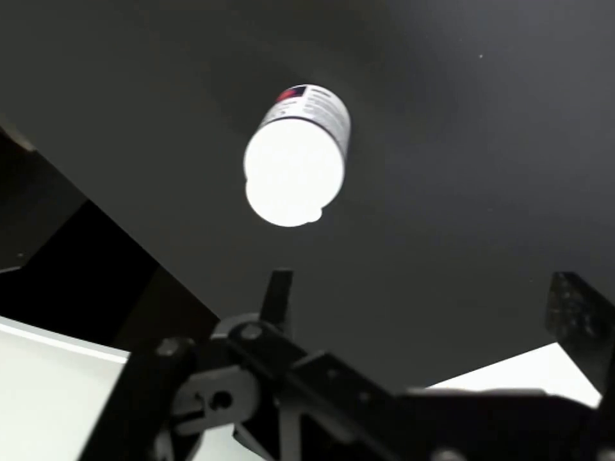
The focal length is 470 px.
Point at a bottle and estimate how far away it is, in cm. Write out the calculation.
Pixel: (295, 160)
Endpoints: (256, 130), (343, 183)
Apparent span = sqrt((343 - 256)^2 + (183 - 130)^2) = 102 px
Actual span: about 5.6 cm
Depth = focal length * actual span / apparent span = 470 * 5.6 / 102 = 25.8 cm
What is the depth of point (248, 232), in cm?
38.3
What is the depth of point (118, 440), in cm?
8.0
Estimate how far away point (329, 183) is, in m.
0.254
